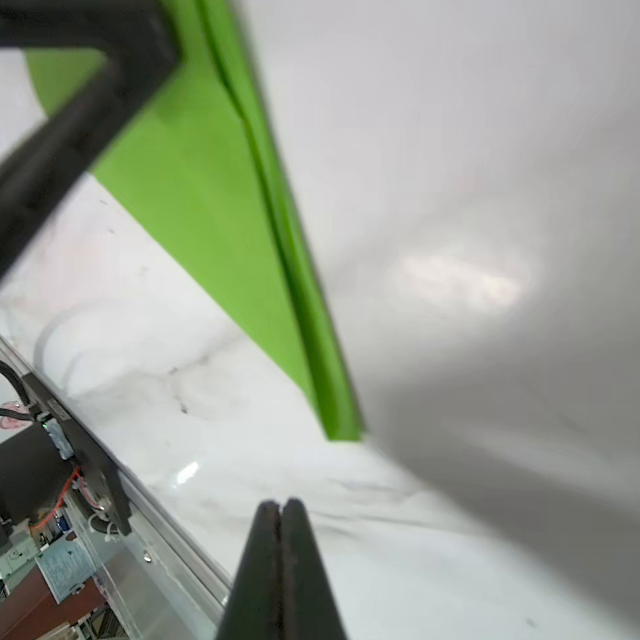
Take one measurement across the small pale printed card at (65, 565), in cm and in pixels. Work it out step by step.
True size ~ 8.4 cm
Edges: (51, 543), (80, 588)
Size in the image = sqrt((80 - 51)**2 + (588 - 543)**2) = 54 px
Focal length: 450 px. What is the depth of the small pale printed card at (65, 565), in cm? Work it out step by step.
Depth = focal length * true size / size in the image = 450 * 8.4 / 54 = 70.0 cm
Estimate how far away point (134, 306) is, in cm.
17.7
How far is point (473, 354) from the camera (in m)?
0.07
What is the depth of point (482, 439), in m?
0.08
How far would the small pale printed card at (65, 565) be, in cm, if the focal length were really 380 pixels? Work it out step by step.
Depth = focal length * true size / size in the image = 380 * 8.4 / 54 = 59.1 cm
